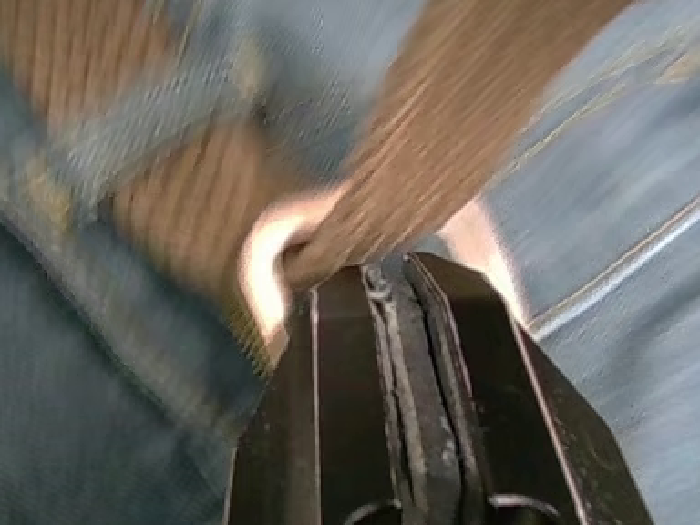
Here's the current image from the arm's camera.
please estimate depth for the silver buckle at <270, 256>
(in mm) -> 111 millimetres.
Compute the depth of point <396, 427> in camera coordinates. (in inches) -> 2.6 inches.
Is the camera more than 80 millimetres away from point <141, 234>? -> Yes.
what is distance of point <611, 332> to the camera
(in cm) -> 15.4 centimetres.
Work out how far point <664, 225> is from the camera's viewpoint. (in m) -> 0.166 metres.
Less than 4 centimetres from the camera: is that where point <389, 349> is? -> No.
